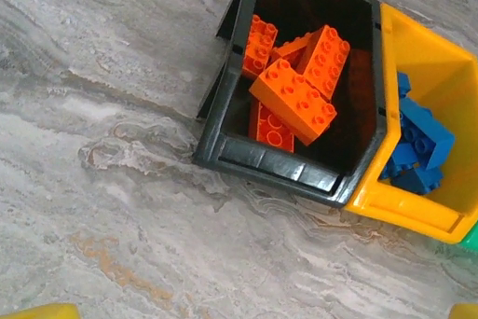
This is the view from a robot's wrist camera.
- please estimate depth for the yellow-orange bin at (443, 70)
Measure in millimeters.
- Roughly 359 millimeters from the viewpoint.
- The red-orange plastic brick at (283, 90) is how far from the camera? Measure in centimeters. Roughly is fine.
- Estimated at 27 centimeters.
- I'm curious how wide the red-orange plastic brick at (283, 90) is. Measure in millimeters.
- Roughly 36 millimeters.
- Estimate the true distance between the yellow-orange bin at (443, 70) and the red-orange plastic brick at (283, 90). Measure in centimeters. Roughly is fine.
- I get 19 centimeters.
